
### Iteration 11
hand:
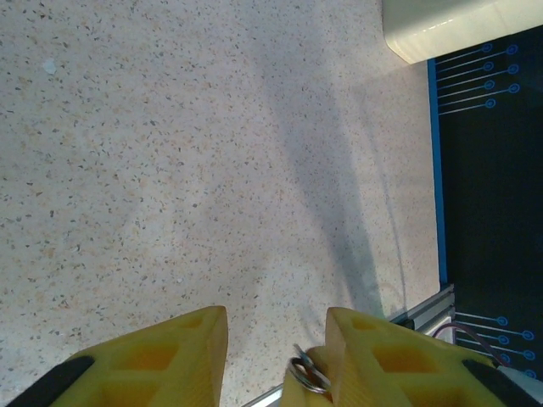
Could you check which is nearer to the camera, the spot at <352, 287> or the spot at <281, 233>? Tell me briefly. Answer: I'd say the spot at <281, 233>.
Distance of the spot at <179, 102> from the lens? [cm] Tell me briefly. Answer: About 27.4 cm from the camera.
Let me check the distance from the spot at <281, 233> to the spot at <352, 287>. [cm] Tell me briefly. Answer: My estimate is 15.4 cm.
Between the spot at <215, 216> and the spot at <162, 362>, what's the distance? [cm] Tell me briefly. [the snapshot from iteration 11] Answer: Somewhere around 22.5 cm.
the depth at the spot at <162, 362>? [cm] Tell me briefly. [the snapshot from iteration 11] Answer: I'd say 7.2 cm.

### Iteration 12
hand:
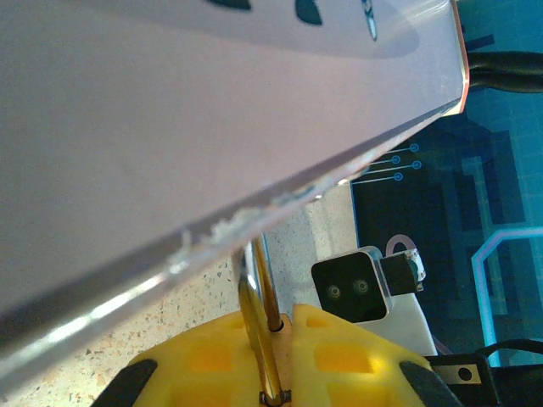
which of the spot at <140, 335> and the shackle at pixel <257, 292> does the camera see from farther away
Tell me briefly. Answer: The spot at <140, 335> is more distant.

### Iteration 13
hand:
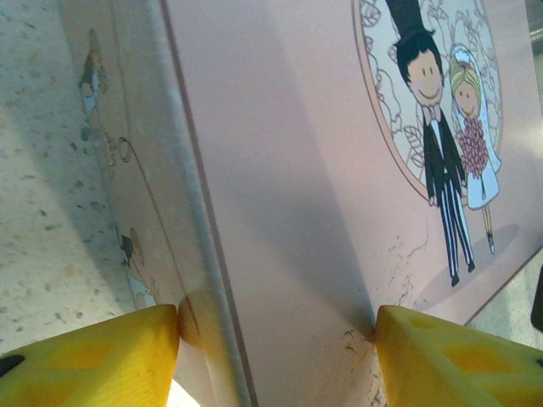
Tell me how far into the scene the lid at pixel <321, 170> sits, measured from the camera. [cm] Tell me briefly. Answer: Somewhere near 8.9 cm.
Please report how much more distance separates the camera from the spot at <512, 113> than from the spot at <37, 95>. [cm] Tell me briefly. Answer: I'd say 6.2 cm.
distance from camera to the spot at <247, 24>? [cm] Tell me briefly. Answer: Roughly 7.7 cm from the viewpoint.
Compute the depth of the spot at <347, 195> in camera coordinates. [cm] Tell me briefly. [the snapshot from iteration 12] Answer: Around 61.3 cm.
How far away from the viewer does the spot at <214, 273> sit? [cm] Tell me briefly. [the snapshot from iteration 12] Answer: Approximately 20.1 cm.
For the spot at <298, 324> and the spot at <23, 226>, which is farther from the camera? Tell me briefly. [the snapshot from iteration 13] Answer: The spot at <23, 226> is further.
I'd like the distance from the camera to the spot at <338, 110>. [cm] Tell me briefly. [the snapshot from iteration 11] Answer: 43.4 cm or so.
